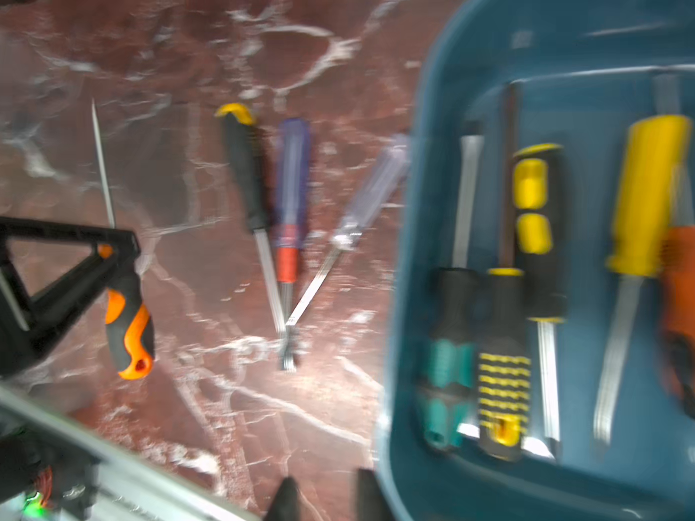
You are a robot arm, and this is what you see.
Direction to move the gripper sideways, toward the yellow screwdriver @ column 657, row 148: right.
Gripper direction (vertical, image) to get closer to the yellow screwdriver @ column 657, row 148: up.
